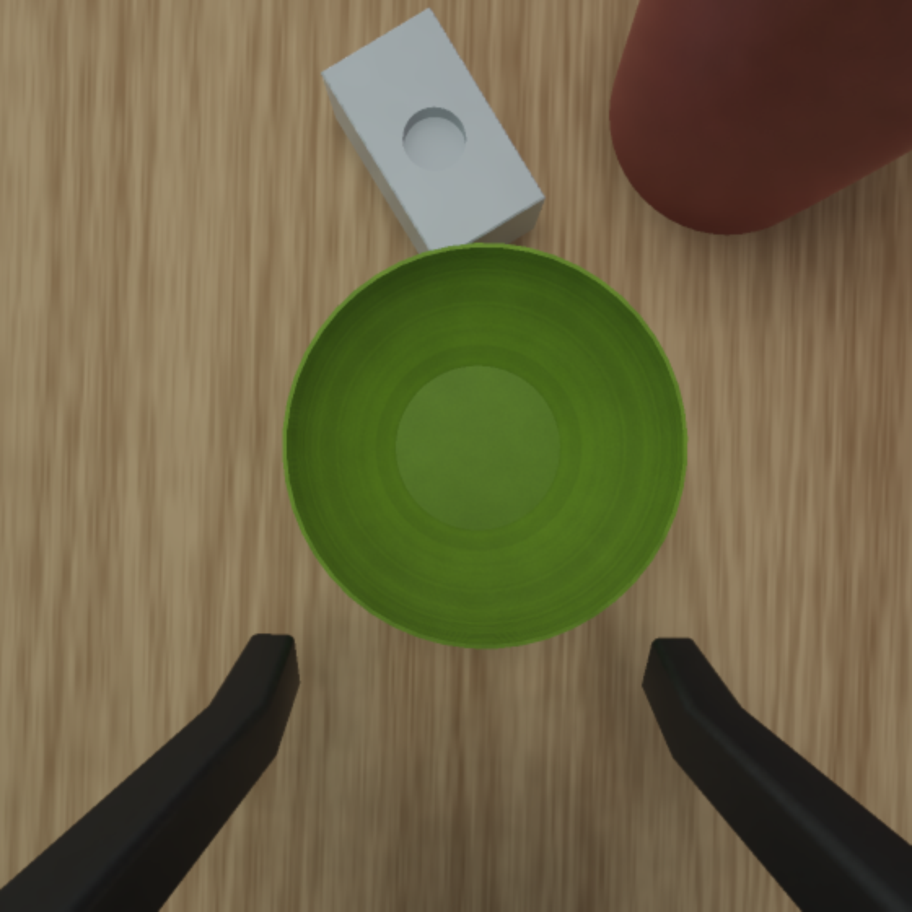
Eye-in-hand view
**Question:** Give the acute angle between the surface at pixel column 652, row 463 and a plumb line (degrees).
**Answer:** 27

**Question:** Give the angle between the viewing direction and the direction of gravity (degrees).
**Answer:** 1

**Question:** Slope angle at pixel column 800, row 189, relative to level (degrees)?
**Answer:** 85

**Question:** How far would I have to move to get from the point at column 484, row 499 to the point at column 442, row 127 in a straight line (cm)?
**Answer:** 10.8

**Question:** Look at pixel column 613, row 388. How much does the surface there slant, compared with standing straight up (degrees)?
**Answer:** 36

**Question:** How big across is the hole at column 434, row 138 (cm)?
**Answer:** 1.8

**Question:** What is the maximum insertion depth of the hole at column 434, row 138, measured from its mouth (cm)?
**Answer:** 0.4

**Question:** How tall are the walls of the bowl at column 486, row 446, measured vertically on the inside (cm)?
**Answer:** 3.4

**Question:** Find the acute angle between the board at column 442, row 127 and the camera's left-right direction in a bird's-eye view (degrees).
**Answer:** 59

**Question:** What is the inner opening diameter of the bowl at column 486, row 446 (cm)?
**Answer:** 9.5

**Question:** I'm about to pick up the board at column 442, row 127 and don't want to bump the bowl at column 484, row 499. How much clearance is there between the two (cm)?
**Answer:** 1.2

